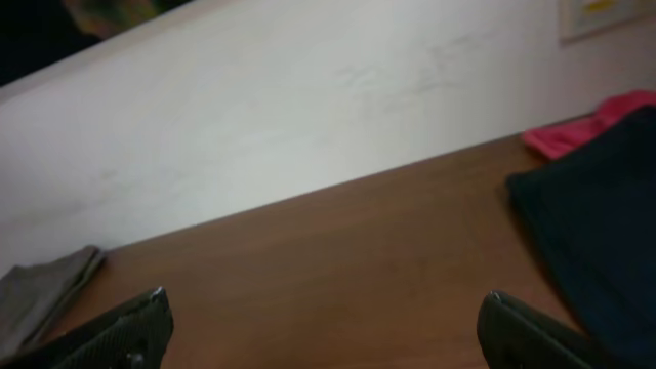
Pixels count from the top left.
pixel [536, 43] distance from viewpoint: 54cm
pixel [563, 317] distance from pixel [547, 224]: 11cm
Euclidean distance pixel [421, 26] to pixel [503, 318]: 55cm
pixel [547, 224] to pixel [563, 317] depth separation: 8cm
depth reading for pixel [299, 210]: 64cm
pixel [190, 205]-pixel [421, 26] closer to camera: pixel [421, 26]
depth of pixel [503, 318]: 8cm
Euclidean distance pixel [536, 43] to pixel [299, 210]: 49cm
